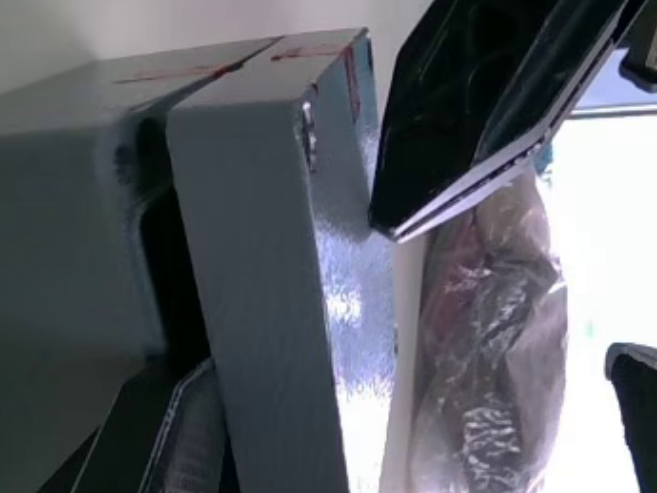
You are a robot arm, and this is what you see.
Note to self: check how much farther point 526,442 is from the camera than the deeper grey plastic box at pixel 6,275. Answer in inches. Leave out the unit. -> 15.0
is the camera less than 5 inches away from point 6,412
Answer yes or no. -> Yes.
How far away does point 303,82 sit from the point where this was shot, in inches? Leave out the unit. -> 3.5
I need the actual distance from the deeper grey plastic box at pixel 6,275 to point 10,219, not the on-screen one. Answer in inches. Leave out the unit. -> 0.3
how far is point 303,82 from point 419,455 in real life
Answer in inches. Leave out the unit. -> 17.1
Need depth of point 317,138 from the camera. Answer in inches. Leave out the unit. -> 3.5
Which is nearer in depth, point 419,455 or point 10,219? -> point 10,219
